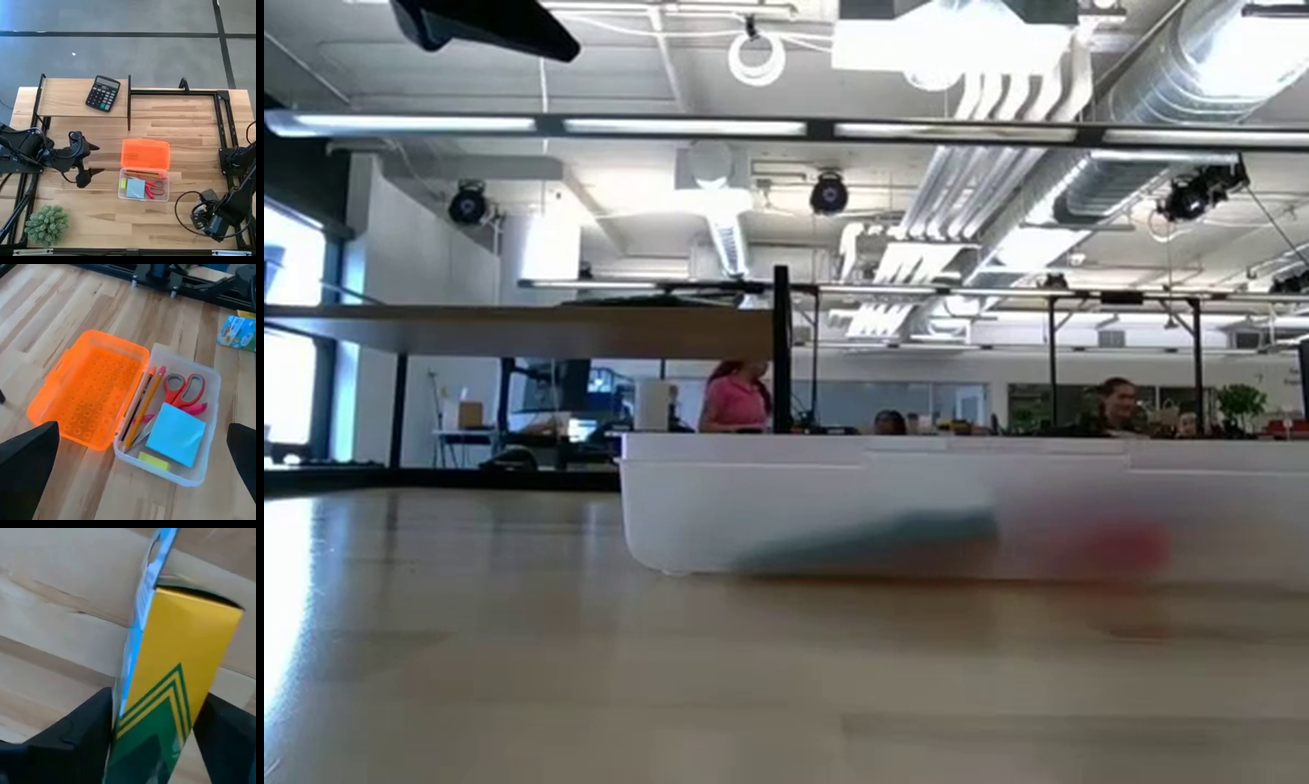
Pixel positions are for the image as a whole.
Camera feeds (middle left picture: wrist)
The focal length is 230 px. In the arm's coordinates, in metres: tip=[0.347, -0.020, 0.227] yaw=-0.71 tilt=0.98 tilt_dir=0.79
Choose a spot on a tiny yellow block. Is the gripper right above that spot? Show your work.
Tiny yellow block: at (154, 461)
Spot straight below the gripper: (115, 515)
Error right in the image ≈ 0.054 m
Error up in the image ≈ 0.072 m
Image right, in the arm's axes = (cos(yaw), sin(yaw)) = (cos(-0.71), sin(-0.71)) = (0.758, -0.652)
Image up, in the arm's axes = (-sin(yaw), cos(yaw)) = (0.652, 0.758)
Move = error right × image right + error up × image up = 0.054 × (0.758, -0.652) + 0.072 × (0.652, 0.758) = (0.088, 0.019) m
Target = tip + move = (0.347, -0.020) + (0.088, 0.019) = (0.435, -0.001) m
Distance to move = √(0.088² + 0.019²) = 0.090 m
Lined up (within 0.02 m)? 0.090 ≥ 0.02, so no
